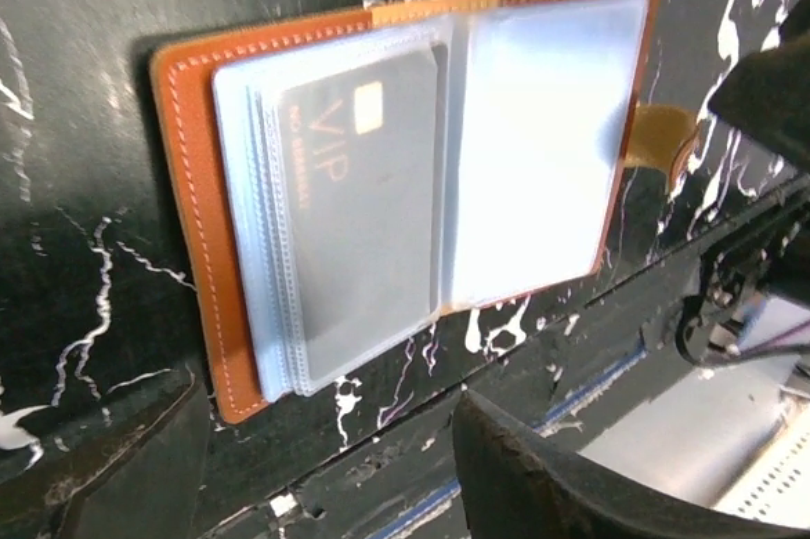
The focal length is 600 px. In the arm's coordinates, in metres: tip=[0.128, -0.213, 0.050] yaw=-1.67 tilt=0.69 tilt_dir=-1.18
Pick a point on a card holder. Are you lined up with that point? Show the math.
Card holder: at (396, 136)
Going straight down, the gripper lands at: (276, 349)
Offset right in the image ≈ 0.039 m
Offset up in the image ≈ 0.052 m
Image right, in the arm's axes = (cos(yaw), sin(yaw)) = (cos(-1.67), sin(-1.67)) = (-0.099, -0.995)
Image up, in the arm's axes = (-sin(yaw), cos(yaw)) = (0.995, -0.099)
Move = offset right * image right + offset up * image up = 0.039 * (-0.099, -0.995) + 0.052 * (0.995, -0.099) = (0.048, -0.044) m
Goal = tip + move = (0.128, -0.213) + (0.048, -0.044) = (0.176, -0.257) m
Length of the move = sqrt(0.048^2 + (-0.044)^2) = 0.065 m
Lined up (within 0.02 m)? 0.065 >= 0.02, so no
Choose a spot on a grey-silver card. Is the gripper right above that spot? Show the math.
Grey-silver card: at (360, 119)
Going straight down, the gripper lands at: (276, 349)
Offset right in the image ≈ 0.026 m
Offset up in the image ≈ 0.059 m
Image right, in the arm's axes = (cos(yaw), sin(yaw)) = (cos(-1.67), sin(-1.67)) = (-0.099, -0.995)
Image up, in the arm's axes = (-sin(yaw), cos(yaw)) = (0.995, -0.099)
Move = offset right * image right + offset up * image up = 0.026 * (-0.099, -0.995) + 0.059 * (0.995, -0.099) = (0.056, -0.032) m
Goal = tip + move = (0.128, -0.213) + (0.056, -0.032) = (0.184, -0.245) m
Length of the move = sqrt(0.056^2 + (-0.032)^2) = 0.064 m
Lined up (within 0.02 m)? 0.064 >= 0.02, so no
